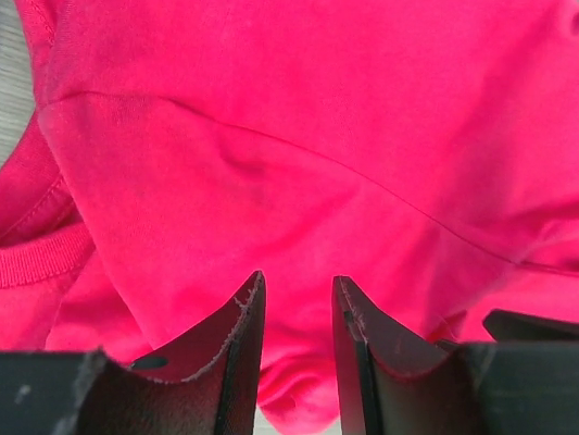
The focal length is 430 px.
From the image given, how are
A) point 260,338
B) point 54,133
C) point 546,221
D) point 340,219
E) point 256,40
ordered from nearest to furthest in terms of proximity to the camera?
point 260,338, point 54,133, point 256,40, point 340,219, point 546,221

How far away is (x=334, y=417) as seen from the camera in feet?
0.643

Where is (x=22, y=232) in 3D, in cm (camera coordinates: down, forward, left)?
(0.6, 16.4, 10.0)

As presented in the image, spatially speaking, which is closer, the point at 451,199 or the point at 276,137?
the point at 276,137

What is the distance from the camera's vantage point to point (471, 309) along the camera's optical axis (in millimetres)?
214

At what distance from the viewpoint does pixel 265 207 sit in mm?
183

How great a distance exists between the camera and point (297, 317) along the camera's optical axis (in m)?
0.197

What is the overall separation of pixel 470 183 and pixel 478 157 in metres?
0.013

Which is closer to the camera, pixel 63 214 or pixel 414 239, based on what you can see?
pixel 63 214

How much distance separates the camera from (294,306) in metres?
0.197

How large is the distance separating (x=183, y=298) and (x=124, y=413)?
14.5 centimetres

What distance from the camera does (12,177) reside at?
0.159 metres

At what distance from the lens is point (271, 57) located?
0.567ft

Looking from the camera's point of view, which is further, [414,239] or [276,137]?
[414,239]

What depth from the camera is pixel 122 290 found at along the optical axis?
0.550 ft

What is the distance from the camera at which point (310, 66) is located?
17.7 cm

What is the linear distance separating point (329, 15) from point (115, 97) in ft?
0.293

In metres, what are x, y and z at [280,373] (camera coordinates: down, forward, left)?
(0.071, 0.191, 0.004)

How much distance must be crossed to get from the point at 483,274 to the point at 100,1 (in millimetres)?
204

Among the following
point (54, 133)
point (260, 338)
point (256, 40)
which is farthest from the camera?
point (256, 40)

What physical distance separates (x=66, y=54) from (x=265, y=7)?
74mm

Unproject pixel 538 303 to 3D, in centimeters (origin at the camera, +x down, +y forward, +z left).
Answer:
(5.1, 24.5, -14.9)

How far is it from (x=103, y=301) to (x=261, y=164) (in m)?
0.085
